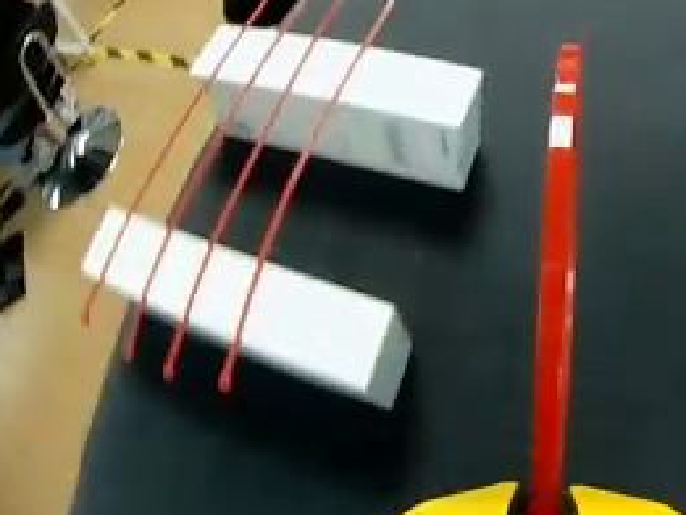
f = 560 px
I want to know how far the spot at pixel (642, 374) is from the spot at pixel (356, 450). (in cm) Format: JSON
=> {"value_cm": 25.8}
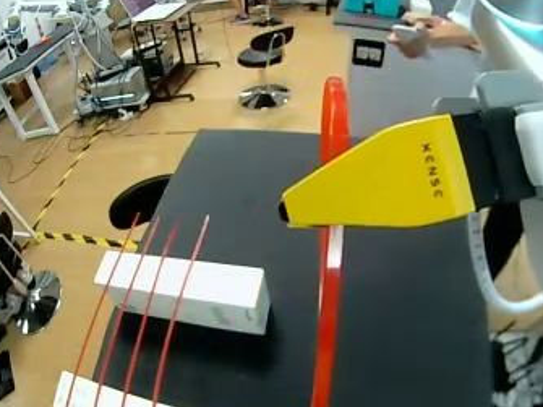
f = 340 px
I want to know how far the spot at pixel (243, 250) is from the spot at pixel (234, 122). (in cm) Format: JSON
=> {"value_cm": 179.2}
